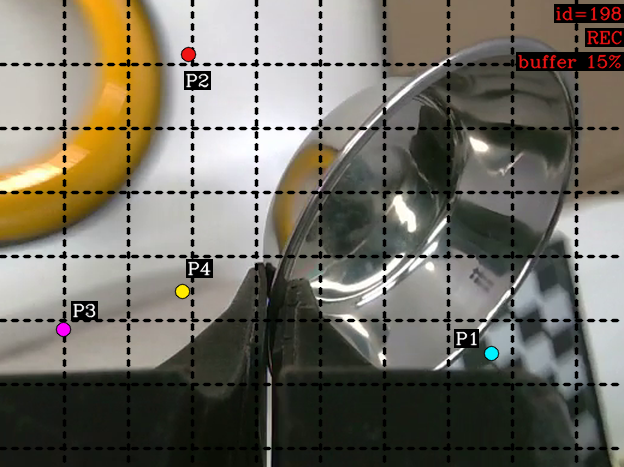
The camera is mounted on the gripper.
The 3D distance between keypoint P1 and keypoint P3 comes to thirty-five centimetres.
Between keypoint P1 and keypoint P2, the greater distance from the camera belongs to keypoint P1.
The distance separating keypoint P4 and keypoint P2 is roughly seventeen centimetres.
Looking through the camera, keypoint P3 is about thirty centimetres away.
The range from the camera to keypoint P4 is thirty-three centimetres.
